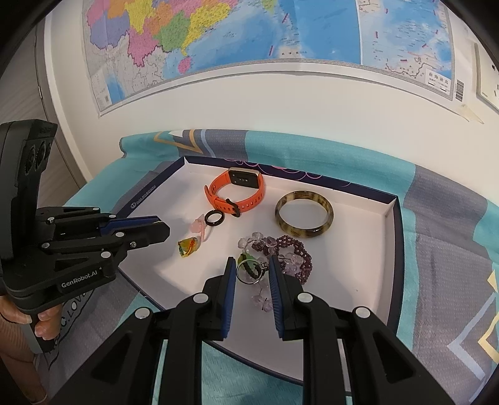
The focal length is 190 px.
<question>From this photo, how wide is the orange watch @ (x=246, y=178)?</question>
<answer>6.7 centimetres.</answer>
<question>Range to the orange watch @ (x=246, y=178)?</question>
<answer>23.1 centimetres.</answer>
